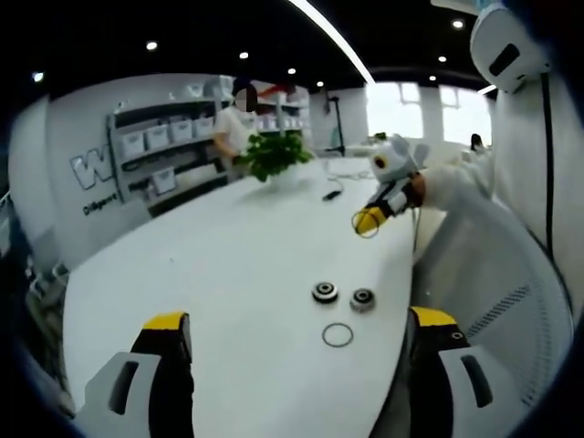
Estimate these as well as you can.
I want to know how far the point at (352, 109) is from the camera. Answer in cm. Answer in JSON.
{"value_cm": 453.2}

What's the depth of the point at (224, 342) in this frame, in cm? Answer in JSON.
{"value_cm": 24.5}

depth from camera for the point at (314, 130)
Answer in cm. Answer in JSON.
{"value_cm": 511.2}

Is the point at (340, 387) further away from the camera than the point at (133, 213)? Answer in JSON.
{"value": false}

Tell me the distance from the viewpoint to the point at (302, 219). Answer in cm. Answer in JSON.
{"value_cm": 62.3}

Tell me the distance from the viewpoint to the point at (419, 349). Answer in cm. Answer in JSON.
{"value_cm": 6.1}

